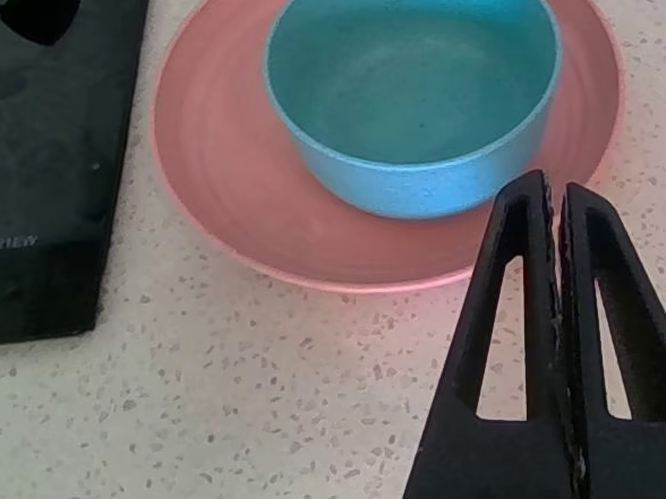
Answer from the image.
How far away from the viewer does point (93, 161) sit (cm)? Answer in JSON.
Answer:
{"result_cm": 34.7}
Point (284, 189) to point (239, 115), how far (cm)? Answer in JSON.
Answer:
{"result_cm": 4.5}
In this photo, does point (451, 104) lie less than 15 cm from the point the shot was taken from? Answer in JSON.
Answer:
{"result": false}
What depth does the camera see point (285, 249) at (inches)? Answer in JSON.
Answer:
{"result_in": 10.7}
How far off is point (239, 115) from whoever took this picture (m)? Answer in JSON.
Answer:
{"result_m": 0.320}
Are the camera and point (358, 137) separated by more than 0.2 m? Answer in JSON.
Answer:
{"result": true}
